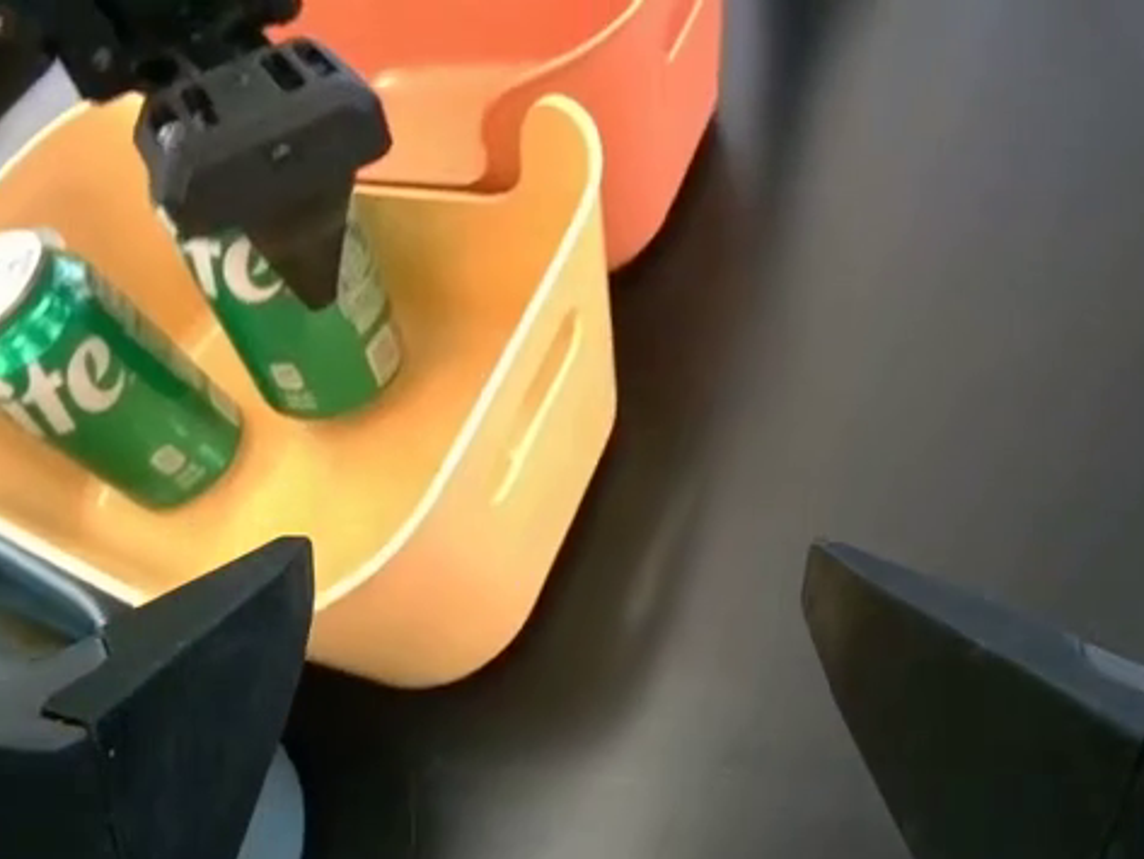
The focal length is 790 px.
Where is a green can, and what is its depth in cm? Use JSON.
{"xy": [42, 339], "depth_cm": 28.0}
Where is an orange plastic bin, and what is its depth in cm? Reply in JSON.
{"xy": [463, 59], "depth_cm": 46.3}
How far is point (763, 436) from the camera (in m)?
0.292
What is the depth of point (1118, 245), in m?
0.288
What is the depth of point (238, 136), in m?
0.179
